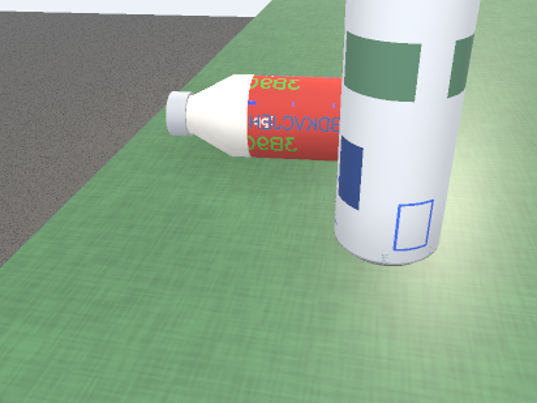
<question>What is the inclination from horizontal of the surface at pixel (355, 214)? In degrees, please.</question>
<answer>90°.</answer>
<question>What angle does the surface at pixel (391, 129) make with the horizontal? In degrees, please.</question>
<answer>90°.</answer>
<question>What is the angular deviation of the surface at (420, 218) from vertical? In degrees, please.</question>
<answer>0°.</answer>
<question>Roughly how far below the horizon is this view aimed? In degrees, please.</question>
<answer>31°.</answer>
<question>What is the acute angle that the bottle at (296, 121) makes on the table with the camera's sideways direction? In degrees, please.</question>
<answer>8°.</answer>
